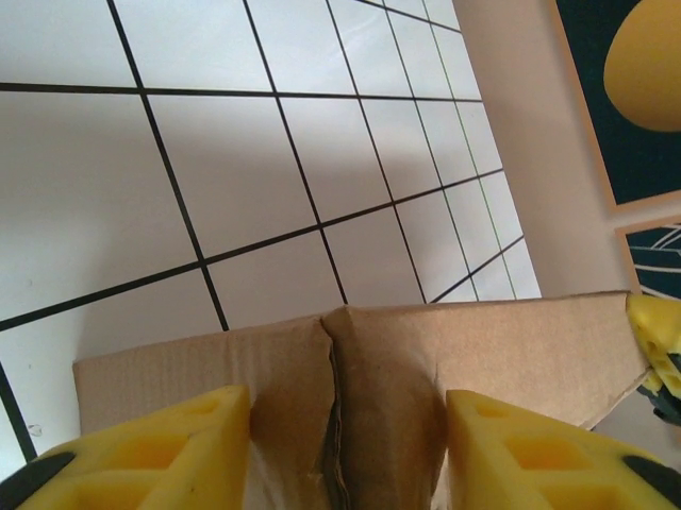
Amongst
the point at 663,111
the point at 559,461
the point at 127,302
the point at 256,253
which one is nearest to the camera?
the point at 559,461

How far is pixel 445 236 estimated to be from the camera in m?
0.439

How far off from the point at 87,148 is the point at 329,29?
0.245m

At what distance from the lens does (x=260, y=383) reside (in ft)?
0.299

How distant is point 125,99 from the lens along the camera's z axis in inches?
8.74

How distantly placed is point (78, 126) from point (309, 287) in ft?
0.529

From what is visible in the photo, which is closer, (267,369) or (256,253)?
(267,369)

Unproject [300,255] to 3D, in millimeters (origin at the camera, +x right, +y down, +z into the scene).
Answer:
(-26, -1, 290)

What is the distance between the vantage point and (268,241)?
0.894 feet

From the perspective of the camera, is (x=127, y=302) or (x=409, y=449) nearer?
(x=409, y=449)

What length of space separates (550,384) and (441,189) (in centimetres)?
33.1

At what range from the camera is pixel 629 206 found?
1.853 ft

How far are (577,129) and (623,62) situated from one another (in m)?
0.091

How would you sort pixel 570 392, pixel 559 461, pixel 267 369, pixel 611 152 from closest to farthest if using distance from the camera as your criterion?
pixel 559 461 < pixel 267 369 < pixel 570 392 < pixel 611 152

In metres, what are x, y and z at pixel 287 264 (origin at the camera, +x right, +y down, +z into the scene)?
(-0.034, 0.004, 0.281)

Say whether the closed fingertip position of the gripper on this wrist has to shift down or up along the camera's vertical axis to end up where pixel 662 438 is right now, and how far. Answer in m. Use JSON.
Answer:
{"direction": "down", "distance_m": 0.231}

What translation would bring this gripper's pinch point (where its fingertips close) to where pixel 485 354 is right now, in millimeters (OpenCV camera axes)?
(38, -8, 19)

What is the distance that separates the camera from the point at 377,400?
0.079m

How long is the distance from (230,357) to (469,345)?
2.35 inches

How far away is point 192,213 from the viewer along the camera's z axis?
23.8 centimetres

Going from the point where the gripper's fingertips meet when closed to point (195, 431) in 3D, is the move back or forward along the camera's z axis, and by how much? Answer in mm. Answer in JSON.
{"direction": "back", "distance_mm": 23}

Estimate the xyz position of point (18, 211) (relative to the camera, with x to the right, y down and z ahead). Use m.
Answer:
(-0.138, -0.020, 0.179)

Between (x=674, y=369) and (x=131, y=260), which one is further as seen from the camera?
(x=674, y=369)

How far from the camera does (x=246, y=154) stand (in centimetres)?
27.3

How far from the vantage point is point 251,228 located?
265 millimetres

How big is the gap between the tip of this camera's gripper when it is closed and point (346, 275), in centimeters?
22.6

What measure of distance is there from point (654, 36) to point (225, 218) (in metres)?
0.578
